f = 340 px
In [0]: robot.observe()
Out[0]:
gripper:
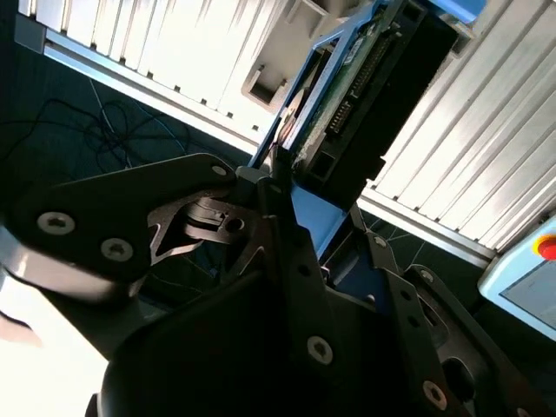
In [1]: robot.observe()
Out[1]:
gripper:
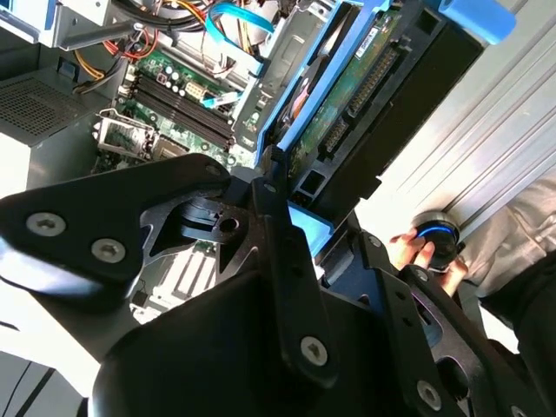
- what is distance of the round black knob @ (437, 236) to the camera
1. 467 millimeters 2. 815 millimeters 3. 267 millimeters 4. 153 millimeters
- 1
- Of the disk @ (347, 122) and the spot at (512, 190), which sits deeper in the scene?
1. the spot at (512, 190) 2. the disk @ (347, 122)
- 1
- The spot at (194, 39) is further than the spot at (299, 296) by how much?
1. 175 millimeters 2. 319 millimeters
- 2
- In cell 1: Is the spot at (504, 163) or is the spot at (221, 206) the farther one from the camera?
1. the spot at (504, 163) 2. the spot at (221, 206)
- 1
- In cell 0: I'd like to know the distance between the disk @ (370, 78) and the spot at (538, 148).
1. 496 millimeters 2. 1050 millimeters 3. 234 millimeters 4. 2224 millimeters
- 1
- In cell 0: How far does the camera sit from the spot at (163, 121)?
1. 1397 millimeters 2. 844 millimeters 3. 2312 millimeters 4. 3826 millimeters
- 1
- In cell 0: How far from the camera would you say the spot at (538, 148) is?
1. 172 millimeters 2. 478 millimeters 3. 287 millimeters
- 2
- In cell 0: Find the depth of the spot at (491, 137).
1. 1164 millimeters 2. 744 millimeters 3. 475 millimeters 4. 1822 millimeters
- 3
